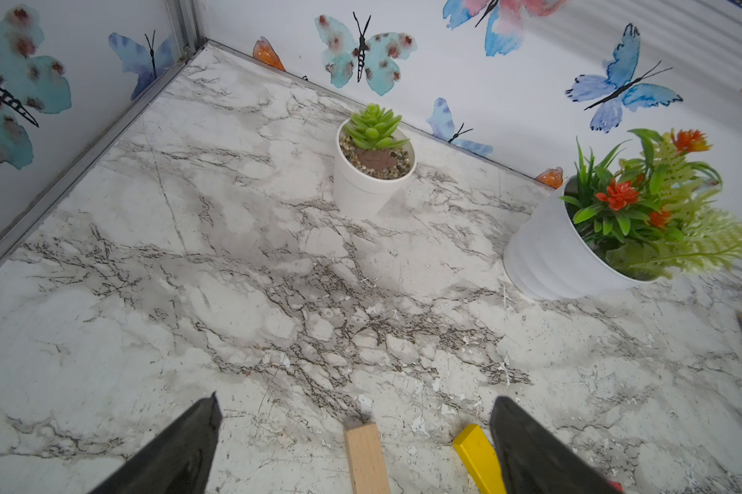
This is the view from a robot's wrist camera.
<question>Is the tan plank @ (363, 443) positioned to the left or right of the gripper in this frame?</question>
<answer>Right, that's it.</answer>
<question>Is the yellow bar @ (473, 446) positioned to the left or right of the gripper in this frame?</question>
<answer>Right, that's it.</answer>
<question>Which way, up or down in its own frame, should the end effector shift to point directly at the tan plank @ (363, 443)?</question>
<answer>In the gripper's frame, pointing straight at the tan plank @ (363, 443) requires the gripper to move down.</answer>
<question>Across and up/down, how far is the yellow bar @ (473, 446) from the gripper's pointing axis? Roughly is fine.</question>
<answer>You'd move 12 centimetres to the right and 19 centimetres down.</answer>
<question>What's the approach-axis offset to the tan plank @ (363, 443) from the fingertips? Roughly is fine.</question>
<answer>About 9 centimetres.</answer>
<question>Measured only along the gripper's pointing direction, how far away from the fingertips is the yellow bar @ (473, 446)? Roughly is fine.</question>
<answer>10 centimetres in the pointing direction.</answer>
